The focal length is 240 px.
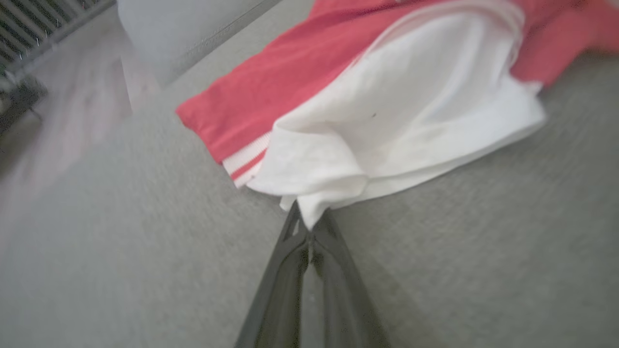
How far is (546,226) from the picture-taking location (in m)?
0.075

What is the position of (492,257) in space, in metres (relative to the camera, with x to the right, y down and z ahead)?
(0.061, 0.031, 0.076)

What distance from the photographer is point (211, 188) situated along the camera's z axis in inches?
5.22

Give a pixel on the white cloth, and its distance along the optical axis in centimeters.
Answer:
[387, 130], 10.4 centimeters

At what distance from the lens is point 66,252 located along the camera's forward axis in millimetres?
156

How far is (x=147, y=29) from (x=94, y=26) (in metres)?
2.939

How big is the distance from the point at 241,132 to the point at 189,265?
7.2 cm

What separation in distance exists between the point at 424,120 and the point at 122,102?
1.530 metres

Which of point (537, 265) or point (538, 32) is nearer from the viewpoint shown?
point (537, 265)

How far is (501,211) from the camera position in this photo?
0.081 m

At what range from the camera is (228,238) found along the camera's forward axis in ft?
0.366

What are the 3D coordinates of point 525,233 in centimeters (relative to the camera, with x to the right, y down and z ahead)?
(7.3, 2.3, 7.6)

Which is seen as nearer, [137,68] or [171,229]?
[171,229]

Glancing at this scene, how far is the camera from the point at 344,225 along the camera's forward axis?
0.096 metres

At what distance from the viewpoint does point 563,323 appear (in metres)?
0.063

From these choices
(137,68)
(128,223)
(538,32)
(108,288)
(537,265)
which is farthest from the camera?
(137,68)

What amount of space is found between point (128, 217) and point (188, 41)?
0.370m

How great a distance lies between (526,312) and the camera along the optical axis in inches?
2.63
